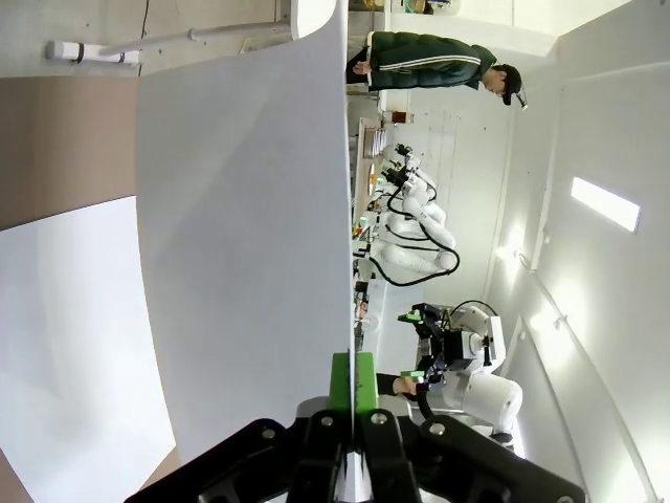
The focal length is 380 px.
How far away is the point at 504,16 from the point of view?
2831mm

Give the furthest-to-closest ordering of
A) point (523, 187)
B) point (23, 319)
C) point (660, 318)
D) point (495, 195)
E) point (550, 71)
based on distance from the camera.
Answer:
point (495, 195) → point (523, 187) → point (550, 71) → point (660, 318) → point (23, 319)

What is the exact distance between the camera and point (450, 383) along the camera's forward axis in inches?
29.04

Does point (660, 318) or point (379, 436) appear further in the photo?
point (660, 318)

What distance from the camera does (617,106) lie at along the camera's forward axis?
1.844 meters

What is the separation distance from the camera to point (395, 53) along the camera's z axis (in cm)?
200.6

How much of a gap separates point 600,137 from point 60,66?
306.2cm

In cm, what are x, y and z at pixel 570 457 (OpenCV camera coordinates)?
(165.5, 135.6, 211.9)

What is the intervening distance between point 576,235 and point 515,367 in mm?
1693

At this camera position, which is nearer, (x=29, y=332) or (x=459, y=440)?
(x=459, y=440)

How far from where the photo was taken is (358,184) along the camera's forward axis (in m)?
2.018

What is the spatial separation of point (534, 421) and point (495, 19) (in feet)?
12.422

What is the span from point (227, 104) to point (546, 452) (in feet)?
10.974

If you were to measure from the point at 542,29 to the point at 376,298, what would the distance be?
9.778 ft

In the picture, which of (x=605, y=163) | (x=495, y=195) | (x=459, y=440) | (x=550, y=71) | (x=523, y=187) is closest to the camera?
(x=459, y=440)

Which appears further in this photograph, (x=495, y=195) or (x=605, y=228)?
(x=495, y=195)

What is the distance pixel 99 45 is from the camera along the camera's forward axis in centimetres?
101.4

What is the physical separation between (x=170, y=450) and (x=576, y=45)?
11.529ft

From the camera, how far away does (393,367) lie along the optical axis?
2.472 metres

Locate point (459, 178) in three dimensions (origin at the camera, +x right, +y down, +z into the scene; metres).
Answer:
(1.545, -1.160, 4.627)

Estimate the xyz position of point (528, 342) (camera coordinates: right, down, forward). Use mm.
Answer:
(1882, 735, 3402)

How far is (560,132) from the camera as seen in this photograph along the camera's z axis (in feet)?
9.227

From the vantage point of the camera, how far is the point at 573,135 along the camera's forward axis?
2.567 metres
